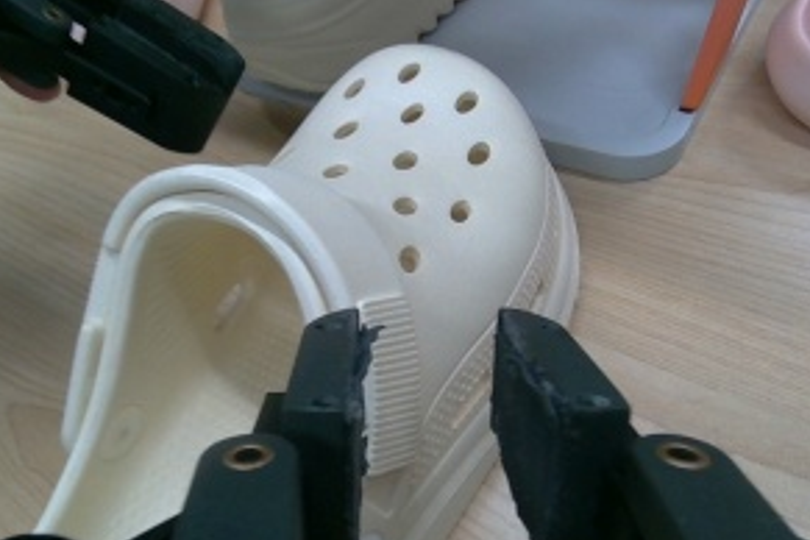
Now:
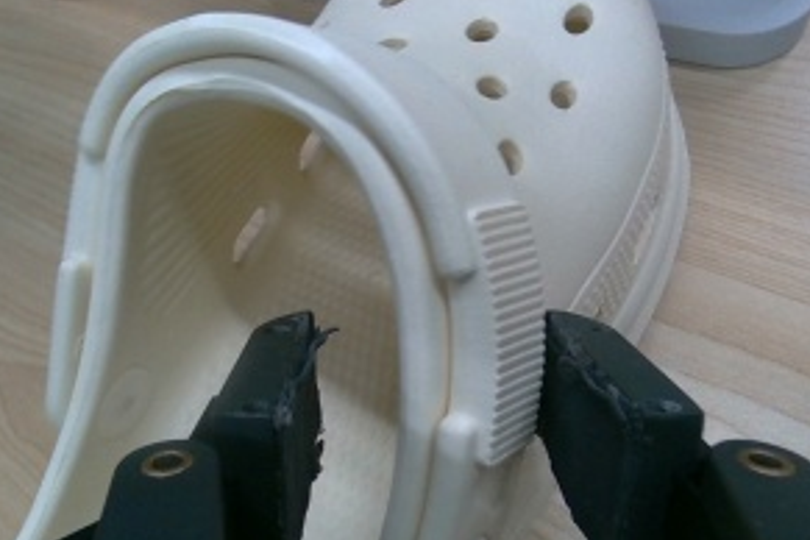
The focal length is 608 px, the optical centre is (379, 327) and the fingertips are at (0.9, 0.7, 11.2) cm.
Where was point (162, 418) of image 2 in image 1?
[149, 448]
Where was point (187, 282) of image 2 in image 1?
[176, 342]
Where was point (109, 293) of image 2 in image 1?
[117, 348]
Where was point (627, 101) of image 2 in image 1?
[512, 216]
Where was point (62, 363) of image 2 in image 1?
[77, 400]
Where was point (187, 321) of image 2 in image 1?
[175, 372]
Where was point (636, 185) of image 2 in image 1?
[516, 279]
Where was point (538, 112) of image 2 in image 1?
[439, 225]
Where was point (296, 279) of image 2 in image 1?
[264, 342]
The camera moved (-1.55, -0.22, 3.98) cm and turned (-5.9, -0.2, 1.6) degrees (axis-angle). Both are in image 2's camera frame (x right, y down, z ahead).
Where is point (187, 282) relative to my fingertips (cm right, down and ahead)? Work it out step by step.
Same point in image 1: (176, 342)
Lens distortion: small
Corrected for the turn = (176, 342) rotated by (5.9, 0.2, -1.6) degrees = (178, 285)
Shift in x = 178 - 187 = -9 px, too small to triangulate
Depth by eye ≈ 14.6 cm
Right of the camera = (x - centre x) · depth / focal length = (187 - 379) · 14.6 / 608 = -4.6 cm
Down from the camera = (y - centre y) · depth / focal length = (282 - 327) · 14.6 / 608 = -1.1 cm
From the fingertips = (right, down, depth) - fingertips = (-4.6, -1.1, 14.6) - (0.9, 0.7, 11.2) = (-5.5, -1.8, 3.4) cm
If I closed now, would that point be between the fingertips? no
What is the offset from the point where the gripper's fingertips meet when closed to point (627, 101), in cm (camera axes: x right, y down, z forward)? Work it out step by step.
Same point in image 1: (512, 216)
Lens distortion: small
Corrected for the turn = (512, 216) rotated by (5.9, 0.2, -1.6) degrees = (513, 146)
Shift in x = 513 - 627 = -114 px
Pixels from centre = 513 - 379 = 134 px
Depth = (focal length · move right - pixels from centre · move ahead) / shift = (608 · (-1.55) - 134 · 3.98) / (-114) = (-942.4 - 533.32) / (-114) = -1475.72 / (-114) = 12.9 cm
Right of the camera = (x - centre x) · depth / focal length = (627 - 379) · 12.9 / 608 = 5.3 cm
Down from the camera = (y - centre y) · depth / focal length = (101 - 327) · 12.9 / 608 = -4.8 cm
From the fingertips = (right, down, depth) - fingertips = (5.3, -4.8, 12.9) - (0.9, 0.7, 11.2) = (4.4, -5.5, 1.7) cm
If I closed now, would that point be between the fingertips? no
